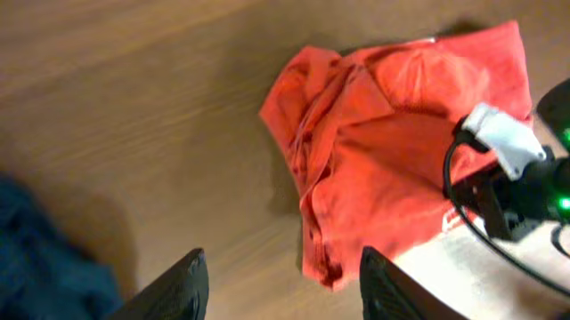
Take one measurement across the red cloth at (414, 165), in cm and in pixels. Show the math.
Physical size: about 24.3 cm
Endpoints: (382, 46), (434, 235)
Apparent size = sqrt((434 - 382)^2 + (235 - 46)^2) = 196 px
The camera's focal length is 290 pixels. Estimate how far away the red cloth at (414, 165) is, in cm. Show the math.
Depth = focal length * physical size / apparent size = 290 * 24.3 / 196 = 36.0 cm
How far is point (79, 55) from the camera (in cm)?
29.0
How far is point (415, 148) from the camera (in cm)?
34.7
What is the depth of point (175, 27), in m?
0.31
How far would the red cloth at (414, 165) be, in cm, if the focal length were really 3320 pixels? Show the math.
Depth = focal length * physical size / apparent size = 3320 * 24.3 / 196 = 411.6 cm
